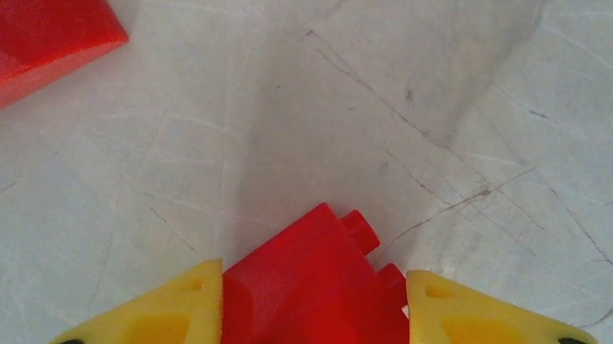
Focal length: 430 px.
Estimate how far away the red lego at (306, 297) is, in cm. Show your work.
Physical size ≈ 3.4 cm
Endpoints: (223, 297), (405, 297)
Apparent size = 405 − 223 = 182 px
Distance from the camera = focal length × physical size / apparent size = 430 × 3.4 / 182 = 8.0 cm
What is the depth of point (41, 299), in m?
0.091
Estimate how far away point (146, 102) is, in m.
0.089
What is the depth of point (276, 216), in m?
0.097
